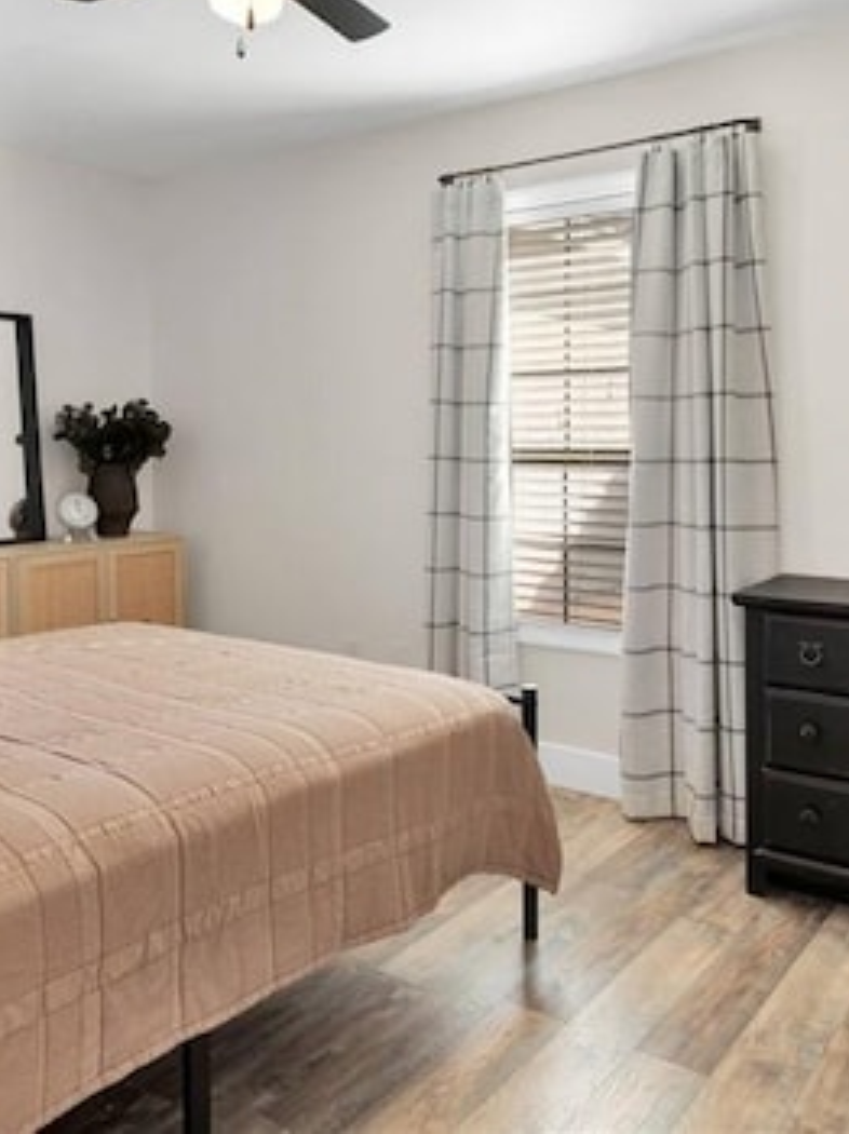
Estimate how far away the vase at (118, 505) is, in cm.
470.1
